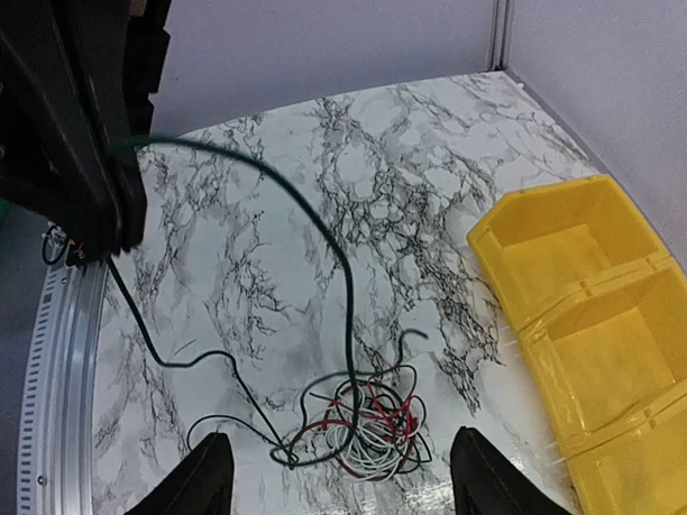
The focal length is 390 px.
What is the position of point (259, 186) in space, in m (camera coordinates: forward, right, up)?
(0.509, -0.113, 0.095)

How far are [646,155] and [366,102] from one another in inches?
17.37

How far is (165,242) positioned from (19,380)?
0.924 ft

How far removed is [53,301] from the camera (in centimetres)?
43.4

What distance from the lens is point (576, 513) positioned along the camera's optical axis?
0.24 m

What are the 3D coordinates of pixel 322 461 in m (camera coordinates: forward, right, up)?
(0.299, -0.017, -0.174)

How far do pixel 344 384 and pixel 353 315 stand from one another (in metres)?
0.07

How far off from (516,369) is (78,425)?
1.508 feet

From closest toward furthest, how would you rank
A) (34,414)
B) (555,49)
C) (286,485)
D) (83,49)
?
(83,49) → (286,485) → (34,414) → (555,49)

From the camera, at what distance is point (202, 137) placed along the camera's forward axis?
607 millimetres

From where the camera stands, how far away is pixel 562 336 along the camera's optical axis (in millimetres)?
328

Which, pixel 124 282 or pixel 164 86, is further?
pixel 164 86

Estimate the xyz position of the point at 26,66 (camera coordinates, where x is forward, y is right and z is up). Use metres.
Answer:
(0.058, -0.069, 0.042)

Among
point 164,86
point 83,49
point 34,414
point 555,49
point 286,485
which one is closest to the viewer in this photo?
point 83,49

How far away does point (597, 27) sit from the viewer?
1.309 ft

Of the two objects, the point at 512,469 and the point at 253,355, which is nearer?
the point at 512,469

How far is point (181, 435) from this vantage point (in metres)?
0.32

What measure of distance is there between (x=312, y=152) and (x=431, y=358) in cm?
33.8

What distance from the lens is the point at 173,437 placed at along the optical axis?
1.047 feet

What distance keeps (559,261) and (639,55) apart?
29.9 cm

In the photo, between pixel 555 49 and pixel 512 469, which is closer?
pixel 512 469

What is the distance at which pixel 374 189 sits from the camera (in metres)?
0.48

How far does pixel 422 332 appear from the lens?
36.3cm
